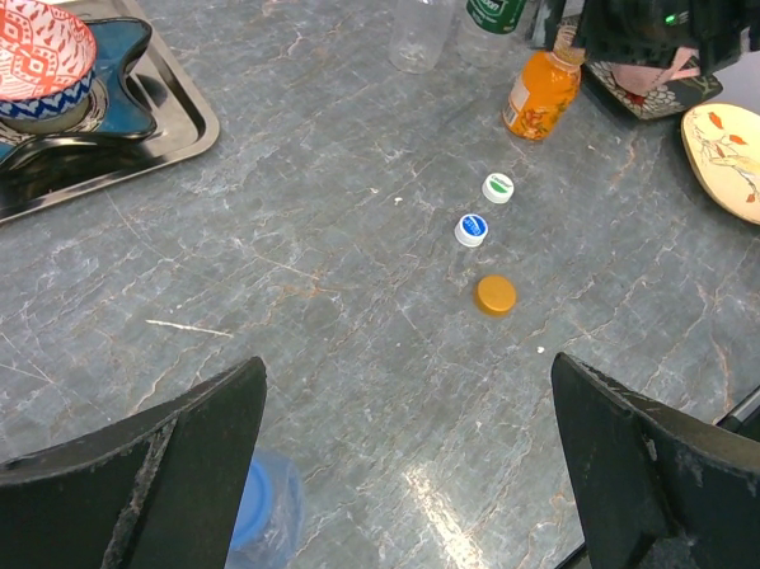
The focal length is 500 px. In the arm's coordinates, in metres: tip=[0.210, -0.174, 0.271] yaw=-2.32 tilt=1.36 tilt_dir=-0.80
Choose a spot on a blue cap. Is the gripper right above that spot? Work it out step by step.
Blue cap: at (258, 492)
Spot straight below the gripper: (335, 483)
Gap right in the picture ~ -0.041 m
Gap up in the picture ~ -0.032 m
Picture right, in the arm's axes = (cos(yaw), sin(yaw)) = (cos(-2.32), sin(-2.32)) = (-0.681, -0.732)
Picture up, in the arm's axes = (-sin(yaw), cos(yaw)) = (0.732, -0.681)
Move = gap right * picture right + gap up * picture up = -0.041 * (-0.681, -0.732) + (-0.032) * (0.732, -0.681) = (0.004, 0.052) m
Goal = tip + move = (0.210, -0.174) + (0.004, 0.052) = (0.214, -0.122) m
Length of the move = sqrt(0.004**2 + 0.052**2) = 0.052 m
Lined up (within 0.02 m)? 0.052 >= 0.02, so no
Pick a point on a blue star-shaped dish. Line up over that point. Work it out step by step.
Blue star-shaped dish: at (115, 121)
Spot straight below the gripper: (335, 483)
Gap right in the picture ~ -0.213 m
Gap up in the picture ~ 0.284 m
Picture right, in the arm's axes = (cos(yaw), sin(yaw)) = (cos(-2.32), sin(-2.32)) = (-0.681, -0.732)
Picture up, in the arm's axes = (-sin(yaw), cos(yaw)) = (0.732, -0.681)
Move = gap right * picture right + gap up * picture up = -0.213 * (-0.681, -0.732) + 0.284 * (0.732, -0.681) = (0.353, -0.037) m
Goal = tip + move = (0.210, -0.174) + (0.353, -0.037) = (0.563, -0.211) m
Length of the move = sqrt(0.353**2 + (-0.037)**2) = 0.355 m
Lined up already (within 0.02 m)? 0.355 >= 0.02, so no
